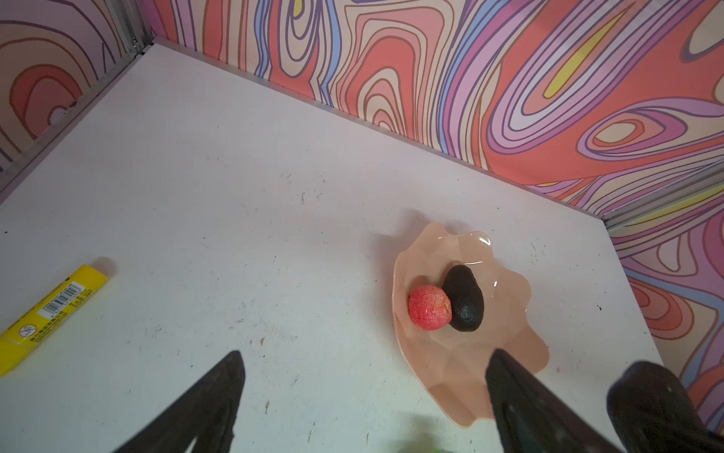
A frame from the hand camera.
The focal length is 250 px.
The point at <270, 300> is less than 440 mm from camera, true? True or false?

True.

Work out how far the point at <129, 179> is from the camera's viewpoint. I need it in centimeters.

~33.2 cm.

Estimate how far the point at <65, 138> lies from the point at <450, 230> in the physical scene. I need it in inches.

~23.2 in.

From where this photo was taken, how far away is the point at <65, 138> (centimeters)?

~32.6 cm.

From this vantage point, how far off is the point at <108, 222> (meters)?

~0.303 m.

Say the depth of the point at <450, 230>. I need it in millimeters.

~490 mm.

